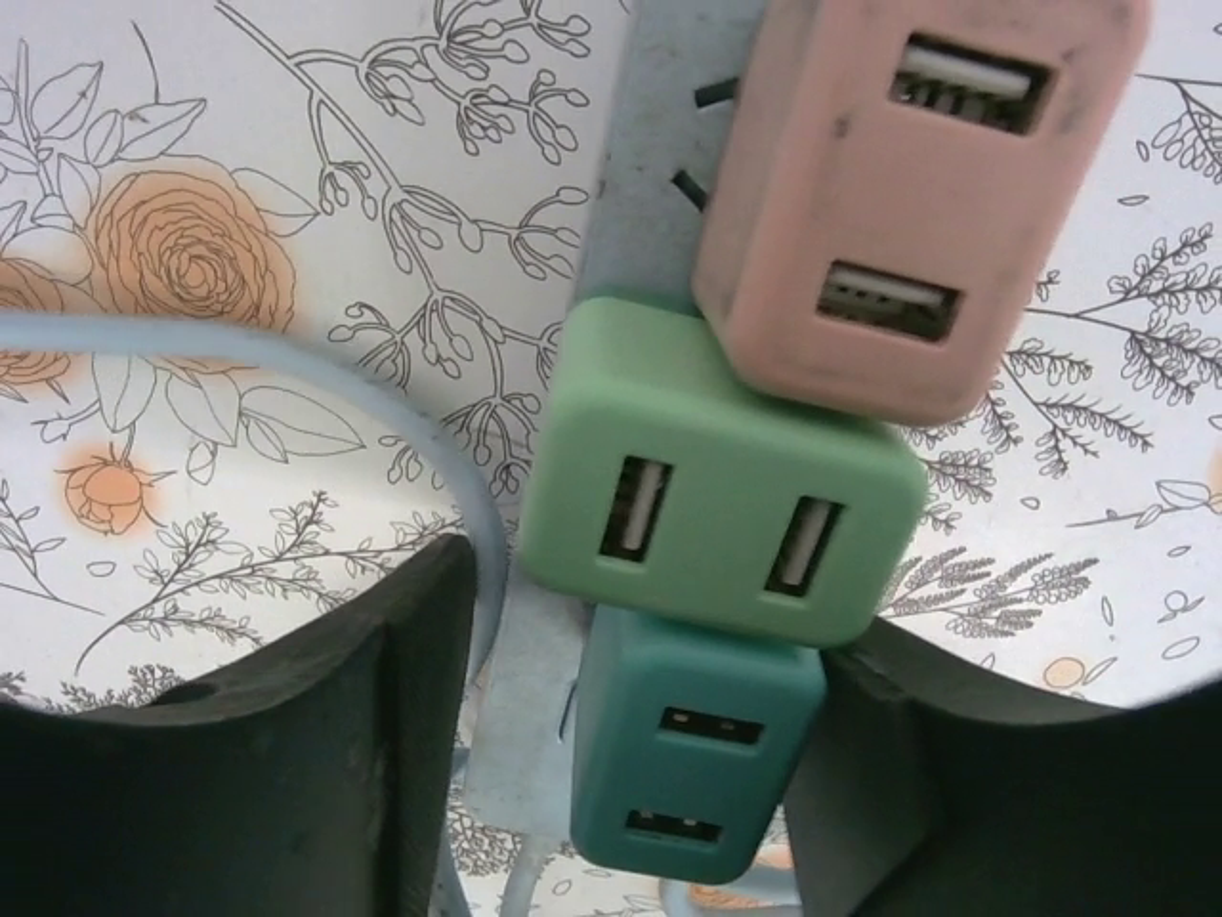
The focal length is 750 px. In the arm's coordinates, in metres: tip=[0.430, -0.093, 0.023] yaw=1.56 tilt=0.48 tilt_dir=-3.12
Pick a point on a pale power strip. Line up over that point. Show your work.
Pale power strip: at (638, 153)
Where the gripper would land: (609, 554)
Offset right in the image ≈ 0.005 m
Offset up in the image ≈ 0.074 m
Image right, in the arm's axes = (cos(yaw), sin(yaw)) = (cos(1.56), sin(1.56)) = (0.011, 1.000)
Image up, in the arm's axes = (-sin(yaw), cos(yaw)) = (-1.000, 0.011)
Move = offset right * image right + offset up * image up = 0.005 * (0.011, 1.000) + 0.074 * (-1.000, 0.011) = (-0.074, 0.006) m
New position = tip + move = (0.430, -0.093) + (-0.074, 0.006) = (0.356, -0.087) m
Length of the move = sqrt((-0.074)^2 + 0.006^2) = 0.074 m
Lined up to begin with (within 0.02 m)? 0.074 >= 0.02, so no
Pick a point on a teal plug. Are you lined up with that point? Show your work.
Teal plug: at (690, 755)
Where the gripper would land: (609, 554)
Offset right in the image ≈ 0.012 m
Offset up in the image ≈ 0.004 m
Image right, in the arm's axes = (cos(yaw), sin(yaw)) = (cos(1.56), sin(1.56)) = (0.011, 1.000)
Image up, in the arm's axes = (-sin(yaw), cos(yaw)) = (-1.000, 0.011)
Move = offset right * image right + offset up * image up = 0.012 * (0.011, 1.000) + 0.004 * (-1.000, 0.011) = (-0.004, 0.012) m
New position = tip + move = (0.430, -0.093) + (-0.004, 0.012) = (0.426, -0.081) m
Length of the move = sqrt((-0.004)^2 + 0.012^2) = 0.013 m
Lined up (within 0.02 m)? 0.013 < 0.02, so yes
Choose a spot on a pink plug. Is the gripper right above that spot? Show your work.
Pink plug: at (900, 190)
Where the gripper would land: (609, 554)
Offset right in the image ≈ 0.029 m
Offset up in the image ≈ 0.070 m
Image right, in the arm's axes = (cos(yaw), sin(yaw)) = (cos(1.56), sin(1.56)) = (0.011, 1.000)
Image up, in the arm's axes = (-sin(yaw), cos(yaw)) = (-1.000, 0.011)
Move = offset right * image right + offset up * image up = 0.029 * (0.011, 1.000) + 0.070 * (-1.000, 0.011) = (-0.070, 0.030) m
New position = tip + move = (0.430, -0.093) + (-0.070, 0.030) = (0.360, -0.063) m
Length of the move = sqrt((-0.070)^2 + 0.030^2) = 0.076 m
Lined up (within 0.02 m)? 0.076 >= 0.02, so no
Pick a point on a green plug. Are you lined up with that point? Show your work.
Green plug: at (715, 478)
Where the gripper would land: (609, 554)
Offset right in the image ≈ 0.013 m
Offset up in the image ≈ 0.042 m
Image right, in the arm's axes = (cos(yaw), sin(yaw)) = (cos(1.56), sin(1.56)) = (0.011, 1.000)
Image up, in the arm's axes = (-sin(yaw), cos(yaw)) = (-1.000, 0.011)
Move = offset right * image right + offset up * image up = 0.013 * (0.011, 1.000) + 0.042 * (-1.000, 0.011) = (-0.042, 0.013) m
New position = tip + move = (0.430, -0.093) + (-0.042, 0.013) = (0.388, -0.080) m
Length of the move = sqrt((-0.042)^2 + 0.013^2) = 0.044 m
Lined up (within 0.02 m)? 0.044 >= 0.02, so no
